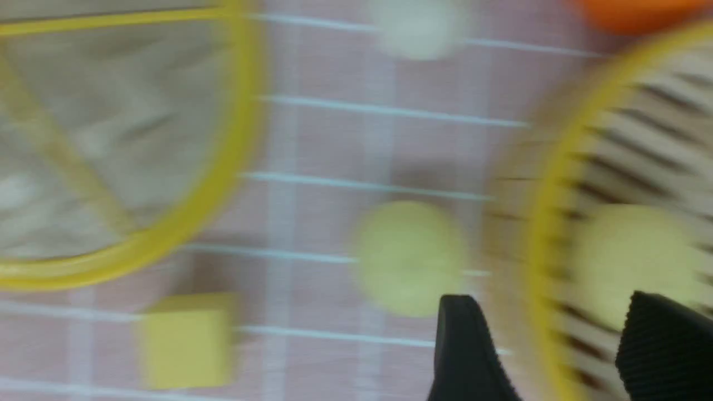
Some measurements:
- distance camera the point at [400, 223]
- 22.6 cm
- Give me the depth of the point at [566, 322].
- 23.5 cm
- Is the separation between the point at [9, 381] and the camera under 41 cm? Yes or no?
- yes
